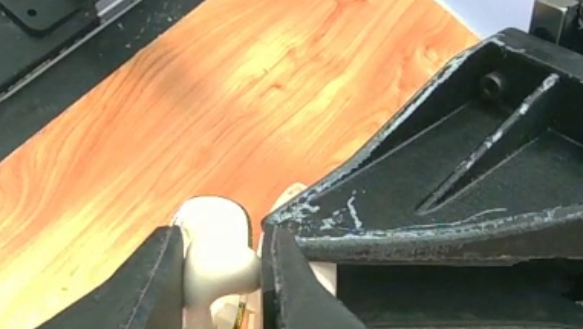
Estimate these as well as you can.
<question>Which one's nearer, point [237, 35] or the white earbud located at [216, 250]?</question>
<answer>The white earbud located at [216, 250]</answer>
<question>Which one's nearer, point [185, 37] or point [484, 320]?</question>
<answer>Point [484, 320]</answer>
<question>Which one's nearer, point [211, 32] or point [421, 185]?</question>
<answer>Point [421, 185]</answer>
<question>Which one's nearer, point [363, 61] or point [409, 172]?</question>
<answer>Point [409, 172]</answer>
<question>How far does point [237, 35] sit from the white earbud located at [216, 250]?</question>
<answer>384 mm</answer>
